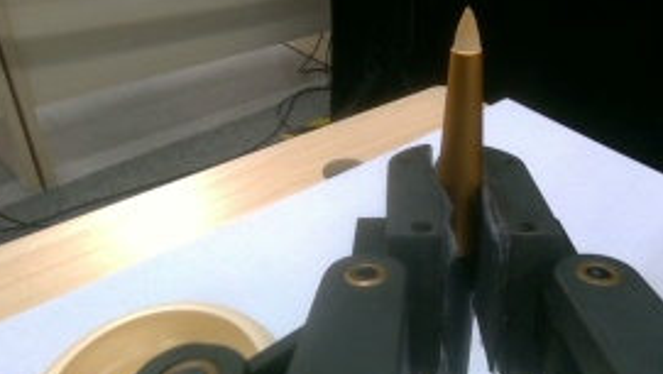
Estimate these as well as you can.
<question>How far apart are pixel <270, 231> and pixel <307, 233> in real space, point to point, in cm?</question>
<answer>2.9 cm</answer>
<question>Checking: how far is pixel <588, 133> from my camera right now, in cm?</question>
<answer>116.8 cm</answer>
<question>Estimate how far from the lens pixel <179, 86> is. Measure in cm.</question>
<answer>186.1 cm</answer>
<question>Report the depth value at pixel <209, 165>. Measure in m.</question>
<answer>1.706 m</answer>
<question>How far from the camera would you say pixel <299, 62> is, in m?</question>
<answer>2.175 m</answer>
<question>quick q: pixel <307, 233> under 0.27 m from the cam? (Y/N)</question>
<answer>N</answer>
